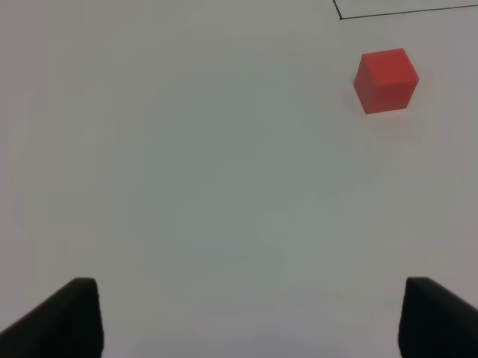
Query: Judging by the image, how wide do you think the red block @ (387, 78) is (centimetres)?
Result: 5.7 centimeters wide.
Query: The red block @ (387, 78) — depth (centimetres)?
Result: About 39.2 centimeters from the camera.
